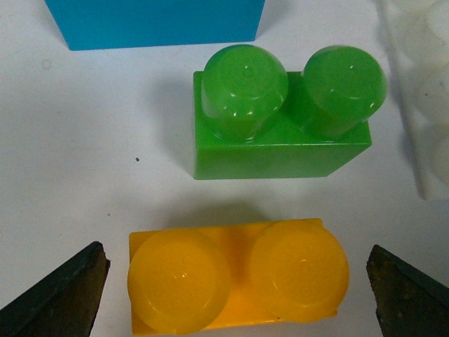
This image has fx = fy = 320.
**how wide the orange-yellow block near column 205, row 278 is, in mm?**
roughly 29 millimetres

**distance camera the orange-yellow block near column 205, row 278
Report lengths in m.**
roughly 0.075 metres

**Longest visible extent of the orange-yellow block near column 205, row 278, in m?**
roughly 0.055 metres

